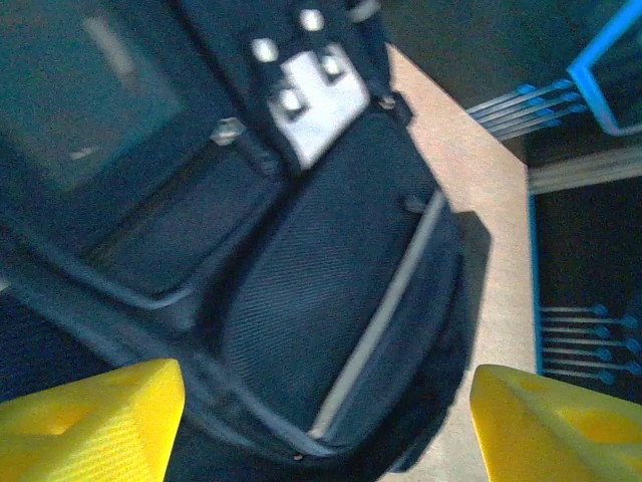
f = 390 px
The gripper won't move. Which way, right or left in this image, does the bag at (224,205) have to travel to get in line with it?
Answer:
right
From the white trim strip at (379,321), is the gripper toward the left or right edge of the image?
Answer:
left
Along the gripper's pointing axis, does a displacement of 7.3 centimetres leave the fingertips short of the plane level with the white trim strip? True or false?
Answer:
true
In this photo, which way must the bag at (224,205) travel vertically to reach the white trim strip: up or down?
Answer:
down
